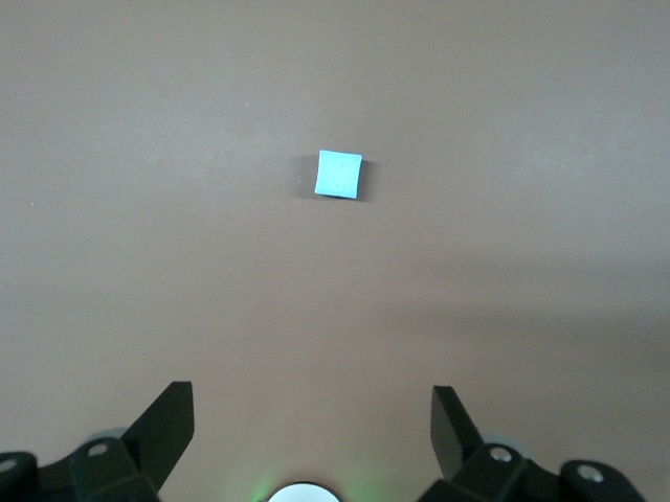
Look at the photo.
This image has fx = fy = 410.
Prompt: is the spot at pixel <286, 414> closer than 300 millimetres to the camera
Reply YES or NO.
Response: NO.

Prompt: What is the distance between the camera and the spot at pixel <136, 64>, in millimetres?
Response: 613

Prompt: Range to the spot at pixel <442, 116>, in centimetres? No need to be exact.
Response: 61

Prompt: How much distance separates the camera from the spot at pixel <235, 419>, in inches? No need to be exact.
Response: 27

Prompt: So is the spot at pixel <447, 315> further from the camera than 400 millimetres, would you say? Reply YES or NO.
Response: YES.

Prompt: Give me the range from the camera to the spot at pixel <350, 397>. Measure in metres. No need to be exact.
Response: 0.69

